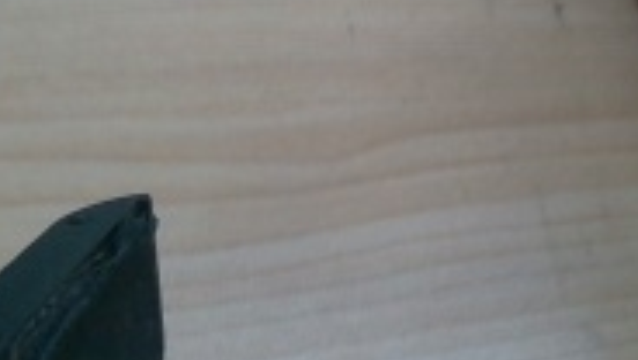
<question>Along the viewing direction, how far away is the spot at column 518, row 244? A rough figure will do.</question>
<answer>0.18 m</answer>
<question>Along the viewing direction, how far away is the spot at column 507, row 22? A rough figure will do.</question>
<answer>0.23 m</answer>
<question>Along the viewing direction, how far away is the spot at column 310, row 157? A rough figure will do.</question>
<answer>0.20 m</answer>
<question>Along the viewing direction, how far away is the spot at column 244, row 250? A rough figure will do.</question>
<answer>0.18 m</answer>
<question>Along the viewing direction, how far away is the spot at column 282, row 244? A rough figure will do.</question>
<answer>0.18 m</answer>
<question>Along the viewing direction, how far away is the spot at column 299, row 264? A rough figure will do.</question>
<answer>0.18 m</answer>
